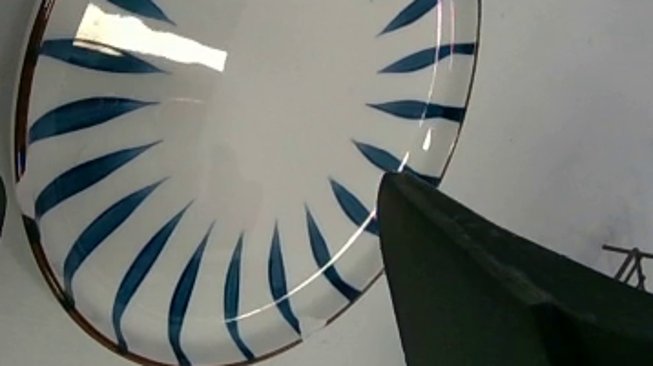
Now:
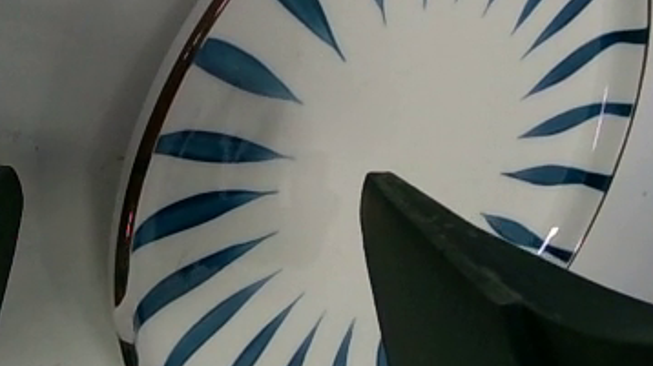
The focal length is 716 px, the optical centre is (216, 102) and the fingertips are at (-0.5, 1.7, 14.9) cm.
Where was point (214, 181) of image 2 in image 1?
[100, 87]
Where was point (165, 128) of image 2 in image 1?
[48, 33]
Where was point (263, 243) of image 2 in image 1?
[151, 149]
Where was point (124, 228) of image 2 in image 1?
[20, 115]
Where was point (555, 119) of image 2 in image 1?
[409, 58]
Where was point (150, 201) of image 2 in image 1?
[43, 100]
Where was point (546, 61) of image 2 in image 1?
[394, 4]
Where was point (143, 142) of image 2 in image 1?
[33, 45]
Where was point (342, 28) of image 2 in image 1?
out of view
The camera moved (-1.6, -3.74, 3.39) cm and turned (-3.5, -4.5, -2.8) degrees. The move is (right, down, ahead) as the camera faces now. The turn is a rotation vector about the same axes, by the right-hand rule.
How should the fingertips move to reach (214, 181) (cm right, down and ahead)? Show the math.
Match in image 1: (100, 87)
Lens distortion: small
Corrected for the turn = (100, 87) rotated by (3.5, 4.5, 2.8) degrees = (159, 39)
Parallax in y = 39 - 181 = -142 px
Pixels from centre = 39 - 102 = -63 px
Depth = (focal length * move down - pixels from centre * move ahead) / parallax = (716 * (-3.74) - (-63) * 3.39) / (-142) = (-2677.84 - (-213.57)) / (-142) = -2464.27 / (-142) = 17.4 cm
Right of the camera = (x - centre x) * depth / focal length = (214 - 216) * 17.4 / 716 = 0.0 cm
Down from the camera = (y - centre y) * depth / focal length = (181 - 102) * 17.4 / 716 = 1.9 cm
Offset = (right, down, depth) - fingertips = (0.0, 1.9, 17.4) - (-0.5, 1.7, 14.9) = (0.5, 0.2, 2.5) cm
Between the fingers? no
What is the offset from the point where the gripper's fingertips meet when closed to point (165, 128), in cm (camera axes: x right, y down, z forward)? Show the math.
Match in image 1: (48, 33)
Lens distortion: small
Corrected for the turn = (48, 33) rotated by (3.5, 4.5, 2.8) degrees = (110, -17)
Parallax in y = -17 - 128 = -145 px
Pixels from centre = -17 - 102 = -119 px
Depth = (focal length * move down - pixels from centre * move ahead) / parallax = (716 * (-3.74) - (-119) * 3.39) / (-145) = (-2677.84 - (-403.41)) / (-145) = -2274.43 / (-145) = 15.7 cm
Right of the camera = (x - centre x) * depth / focal length = (165 - 216) * 15.7 / 716 = -1.1 cm
Down from the camera = (y - centre y) * depth / focal length = (128 - 102) * 15.7 / 716 = 0.6 cm
Offset = (right, down, depth) - fingertips = (-1.1, 0.6, 15.7) - (-0.5, 1.7, 14.9) = (-0.6, -1.1, 0.8) cm
Between the fingers? maybe
